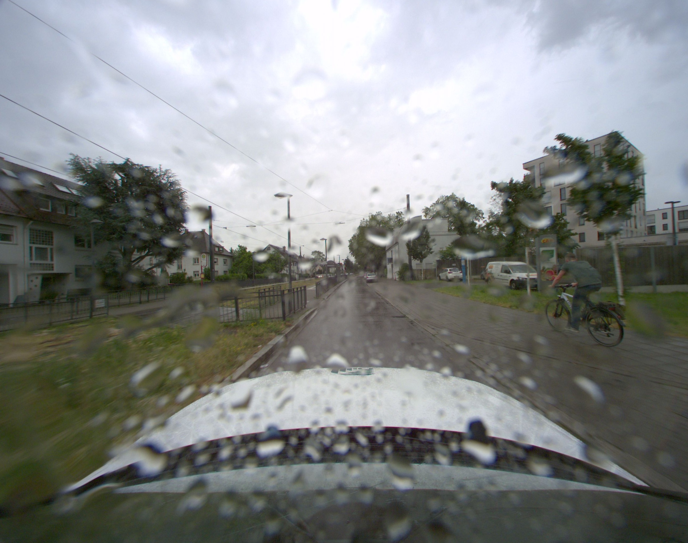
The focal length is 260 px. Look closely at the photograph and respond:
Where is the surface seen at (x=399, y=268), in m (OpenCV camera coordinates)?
(6.84, -0.23, 34.76)

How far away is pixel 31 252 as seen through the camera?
1991 centimetres

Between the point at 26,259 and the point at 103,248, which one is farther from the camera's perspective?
the point at 103,248

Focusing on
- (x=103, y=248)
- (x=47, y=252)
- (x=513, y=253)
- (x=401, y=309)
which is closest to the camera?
(x=401, y=309)

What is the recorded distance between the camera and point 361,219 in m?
64.9

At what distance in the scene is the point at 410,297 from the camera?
48.3 feet

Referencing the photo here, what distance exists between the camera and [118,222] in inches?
842

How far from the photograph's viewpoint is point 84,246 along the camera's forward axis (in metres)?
24.0

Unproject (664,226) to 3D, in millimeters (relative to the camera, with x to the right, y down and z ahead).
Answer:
(81148, -11143, 66248)

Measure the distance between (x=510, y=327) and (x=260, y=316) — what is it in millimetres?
6598

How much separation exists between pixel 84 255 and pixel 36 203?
5037 millimetres

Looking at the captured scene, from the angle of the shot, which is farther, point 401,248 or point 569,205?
point 401,248

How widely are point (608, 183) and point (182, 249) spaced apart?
107 ft

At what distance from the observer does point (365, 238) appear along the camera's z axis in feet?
210

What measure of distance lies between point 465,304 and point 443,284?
1172cm

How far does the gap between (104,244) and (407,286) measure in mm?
30094

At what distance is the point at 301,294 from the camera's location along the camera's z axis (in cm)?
1089

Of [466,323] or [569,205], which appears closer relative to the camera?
[466,323]

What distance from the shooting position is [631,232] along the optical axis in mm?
43229

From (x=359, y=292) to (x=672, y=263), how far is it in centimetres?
1764

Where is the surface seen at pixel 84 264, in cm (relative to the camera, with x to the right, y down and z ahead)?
(-2441, -50, 2378)

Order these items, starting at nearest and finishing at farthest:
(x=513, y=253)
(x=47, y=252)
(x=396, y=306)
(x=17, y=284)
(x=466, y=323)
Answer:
(x=466, y=323), (x=396, y=306), (x=17, y=284), (x=47, y=252), (x=513, y=253)

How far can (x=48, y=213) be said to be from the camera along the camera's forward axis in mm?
21325
